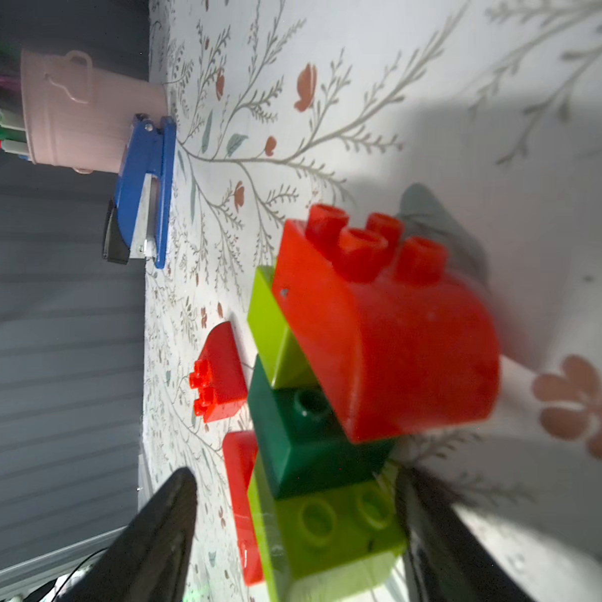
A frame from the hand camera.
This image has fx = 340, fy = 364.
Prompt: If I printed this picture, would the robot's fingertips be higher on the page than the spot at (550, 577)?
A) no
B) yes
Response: B)

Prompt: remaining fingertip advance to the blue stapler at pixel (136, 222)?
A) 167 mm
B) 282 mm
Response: B)

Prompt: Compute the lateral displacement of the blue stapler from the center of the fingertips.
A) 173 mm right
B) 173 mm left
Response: B)

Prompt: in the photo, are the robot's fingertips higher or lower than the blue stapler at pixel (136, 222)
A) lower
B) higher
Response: A)

